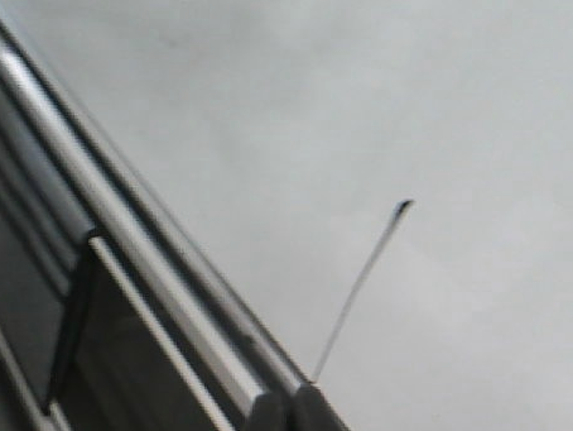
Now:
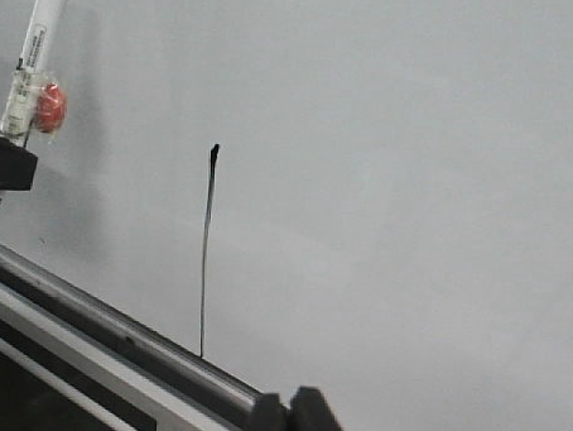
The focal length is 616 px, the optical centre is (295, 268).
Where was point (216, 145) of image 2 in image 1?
[409, 201]
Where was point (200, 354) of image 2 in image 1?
[312, 380]
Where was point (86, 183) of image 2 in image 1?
[263, 184]
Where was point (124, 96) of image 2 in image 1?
[331, 120]
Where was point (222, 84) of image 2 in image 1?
[438, 146]
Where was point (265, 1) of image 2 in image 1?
[517, 85]
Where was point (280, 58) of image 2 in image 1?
[511, 145]
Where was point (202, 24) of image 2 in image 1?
[439, 83]
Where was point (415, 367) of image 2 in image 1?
out of view
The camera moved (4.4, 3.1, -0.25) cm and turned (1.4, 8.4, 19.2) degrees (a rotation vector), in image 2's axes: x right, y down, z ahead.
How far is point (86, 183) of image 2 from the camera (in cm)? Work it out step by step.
Match in image 1: (263, 184)
Lens distortion: small
With the camera's turn undone = (263, 184) rotated by (-1.4, -8.4, -19.2) degrees = (149, 228)
Parallax in x = 149 - 86 = 63 px
Pixels from centre = 149 - 295 = -146 px
Depth = (focal length * move right - pixels from centre * move ahead) / parallax = (616 * 4.4 - (-146) * (-0.25)) / 63 = (2710.4 - 36.5) / 63 = 2673.9 / 63 = 42.4 cm
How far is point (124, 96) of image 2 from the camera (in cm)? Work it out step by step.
Match in image 1: (331, 120)
Lens distortion: small
With the camera's turn undone = (331, 120) rotated by (-1.4, -8.4, -19.2) degrees = (194, 146)
Parallax in x = 194 - 124 = 70 px
Pixels from centre = 194 - 295 = -101 px
Depth = (focal length * move right - pixels from centre * move ahead) / parallax = (616 * 4.4 - (-101) * (-0.25)) / 70 = (2710.4 - 25.25) / 70 = 2685.15 / 70 = 38.4 cm
